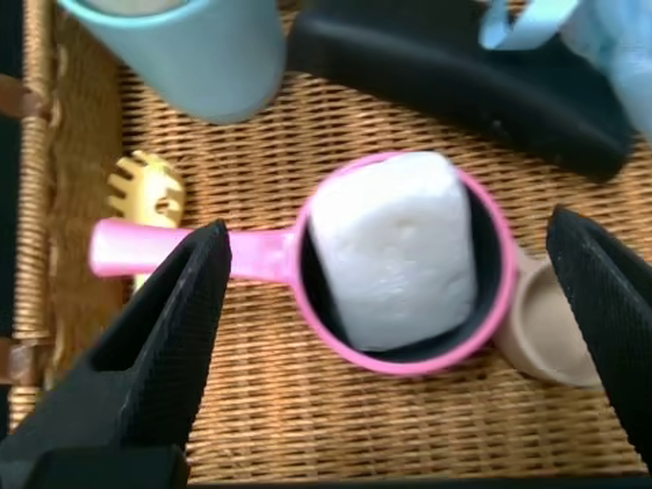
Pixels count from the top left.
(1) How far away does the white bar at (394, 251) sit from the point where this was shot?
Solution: 169 millimetres
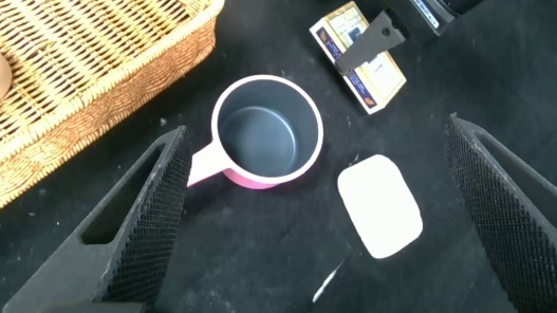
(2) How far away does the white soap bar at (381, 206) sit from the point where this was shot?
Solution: 305 millimetres
